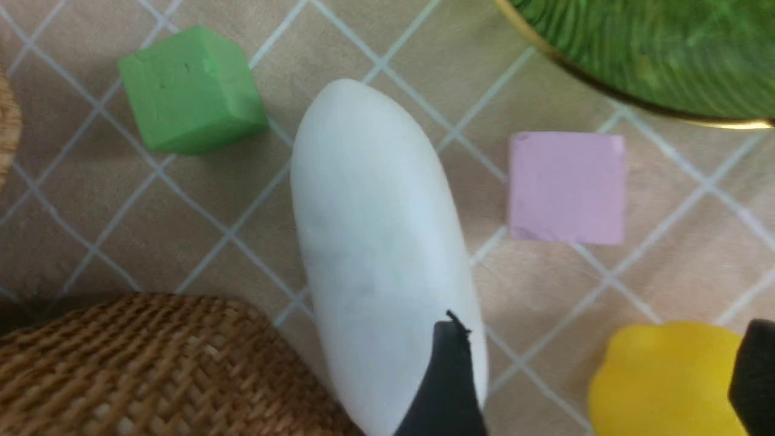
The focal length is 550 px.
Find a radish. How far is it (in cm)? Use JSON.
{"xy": [375, 242], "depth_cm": 16.7}
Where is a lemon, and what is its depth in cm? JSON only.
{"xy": [660, 381], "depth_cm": 16.1}
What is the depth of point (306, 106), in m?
0.230
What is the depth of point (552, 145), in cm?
17.8
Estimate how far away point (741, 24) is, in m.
0.189
